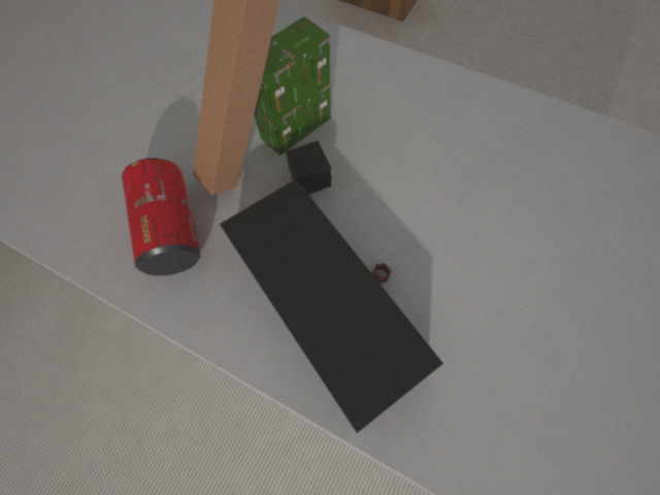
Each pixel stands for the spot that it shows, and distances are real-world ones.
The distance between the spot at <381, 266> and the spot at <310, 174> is 0.134 m.
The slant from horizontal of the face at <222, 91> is 61°.
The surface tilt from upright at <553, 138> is 90°.
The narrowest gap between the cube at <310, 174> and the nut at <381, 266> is 0.121 m.
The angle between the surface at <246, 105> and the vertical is 0°.
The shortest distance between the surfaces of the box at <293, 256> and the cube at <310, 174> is 0.011 m.
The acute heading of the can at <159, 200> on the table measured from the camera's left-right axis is 71°.
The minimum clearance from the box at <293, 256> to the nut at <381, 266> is 0.015 m.
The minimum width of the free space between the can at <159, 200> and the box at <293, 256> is 0.032 m.
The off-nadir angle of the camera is 23°.
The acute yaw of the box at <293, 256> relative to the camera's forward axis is 34°.
